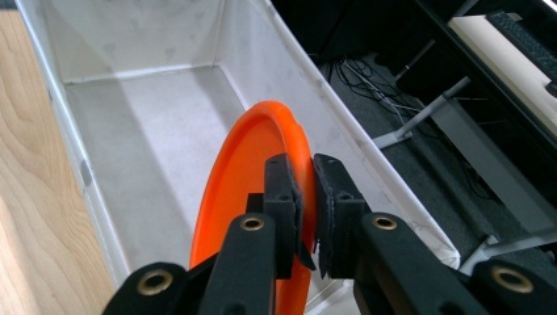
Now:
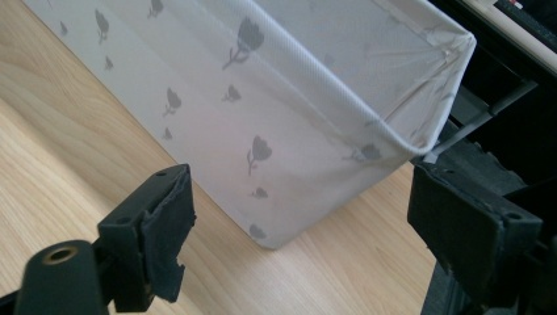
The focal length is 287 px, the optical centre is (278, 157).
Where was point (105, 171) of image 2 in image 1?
[60, 294]
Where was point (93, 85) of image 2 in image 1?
hidden
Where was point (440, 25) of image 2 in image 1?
[428, 227]
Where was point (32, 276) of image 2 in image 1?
on the gripper
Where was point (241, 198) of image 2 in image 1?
out of view
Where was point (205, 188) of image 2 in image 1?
out of view
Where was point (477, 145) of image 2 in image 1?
[551, 255]
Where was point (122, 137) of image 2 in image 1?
[91, 257]
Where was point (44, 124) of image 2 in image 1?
[29, 237]
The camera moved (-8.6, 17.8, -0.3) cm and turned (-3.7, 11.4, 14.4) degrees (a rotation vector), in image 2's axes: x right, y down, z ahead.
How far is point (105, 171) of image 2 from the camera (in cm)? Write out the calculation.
Same point in image 1: (60, 294)
Lens distortion: small
Without the rotation = (60, 294) rotated by (3.7, -11.4, -14.4) degrees = (13, 358)
Parallax in y = 358 − 171 = 187 px
Pixels from centre = 358 − 157 = 201 px
Depth = (focal length × move down − pixels from centre × move ahead) ÷ parallax = (287 × 17.8 − 201 × (-0.3)) ÷ 187 = (5108.6 − (-60.3)) ÷ 187 = 5168.9 ÷ 187 = 27.6 cm
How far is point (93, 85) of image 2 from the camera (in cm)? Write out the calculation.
Same point in image 1: hidden, so can't triangulate
Depth ≈ 31.7 cm
